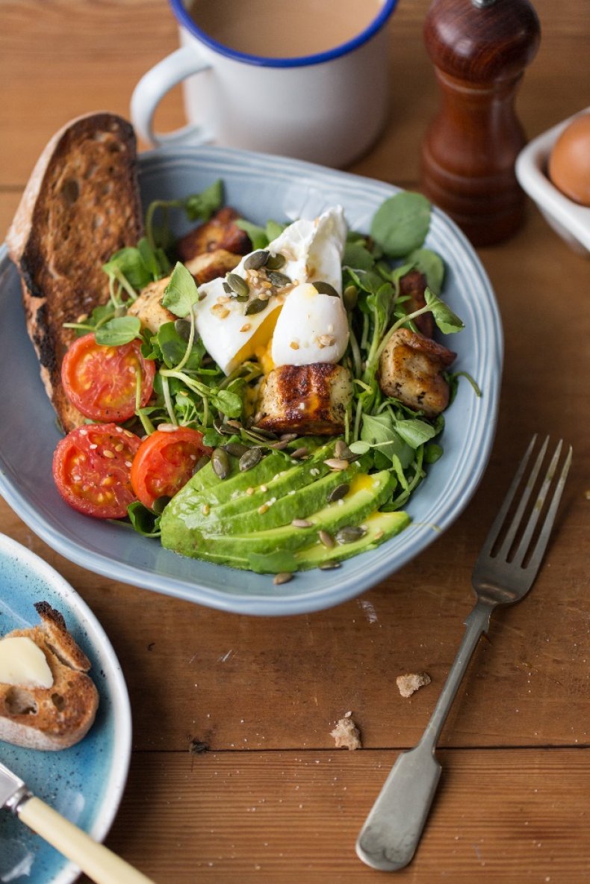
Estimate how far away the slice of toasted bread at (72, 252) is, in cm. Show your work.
Edges: (130, 124), (48, 394)
Actual size ≈ 12.8 cm
Size in the image = sqrt((130 - 48)^2 + (394 - 124)^2) = 282 px
Focal length ≈ 1760 px
Depth = focal length * actual size / size in the image = 1760 * 12.8 / 282 = 79.9 cm
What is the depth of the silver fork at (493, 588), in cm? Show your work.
Edges: (561, 440), (378, 870)
Actual size ≈ 19.5 cm
Size in the image = sqrt((561 - 378)^2 + (870 - 440)^2) = 467 px
Depth = focal length * actual size / size in the image = 1760 * 19.5 / 467 = 73.5 cm
